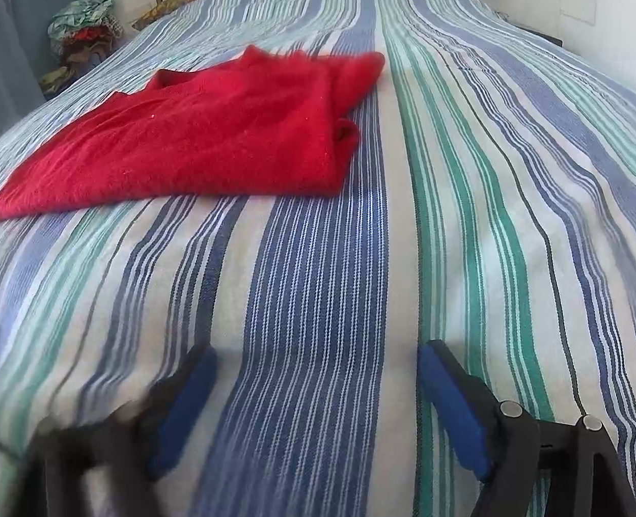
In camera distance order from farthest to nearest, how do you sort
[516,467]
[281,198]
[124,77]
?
[124,77]
[281,198]
[516,467]

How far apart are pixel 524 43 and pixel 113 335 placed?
2.200ft

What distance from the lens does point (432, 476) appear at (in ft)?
0.232

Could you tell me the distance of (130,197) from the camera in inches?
6.47

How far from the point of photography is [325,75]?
219 mm

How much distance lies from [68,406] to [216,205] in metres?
0.118

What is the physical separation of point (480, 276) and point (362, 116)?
5.50 inches

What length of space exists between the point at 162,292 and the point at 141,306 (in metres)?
0.012

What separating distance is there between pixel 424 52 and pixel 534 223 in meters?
0.277

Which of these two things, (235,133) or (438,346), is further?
(235,133)

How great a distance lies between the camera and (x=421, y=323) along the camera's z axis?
0.104 m

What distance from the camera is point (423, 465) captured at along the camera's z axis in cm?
7.3

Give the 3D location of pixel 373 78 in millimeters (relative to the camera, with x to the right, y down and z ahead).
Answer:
(47, -150, 229)

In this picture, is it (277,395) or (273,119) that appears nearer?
(277,395)

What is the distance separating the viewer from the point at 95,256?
5.41 inches

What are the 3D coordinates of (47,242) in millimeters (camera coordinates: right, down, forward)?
(-184, -12, 155)

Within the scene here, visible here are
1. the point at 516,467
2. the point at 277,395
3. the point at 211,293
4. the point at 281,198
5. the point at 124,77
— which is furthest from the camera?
the point at 124,77

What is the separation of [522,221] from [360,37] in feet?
1.226

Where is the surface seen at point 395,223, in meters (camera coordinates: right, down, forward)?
(0.034, -0.015, 0.132)

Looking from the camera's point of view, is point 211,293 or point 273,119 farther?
point 273,119

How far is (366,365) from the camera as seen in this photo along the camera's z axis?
3.80 inches

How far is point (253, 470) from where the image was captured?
7.4 cm

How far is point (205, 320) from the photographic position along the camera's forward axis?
11.1cm
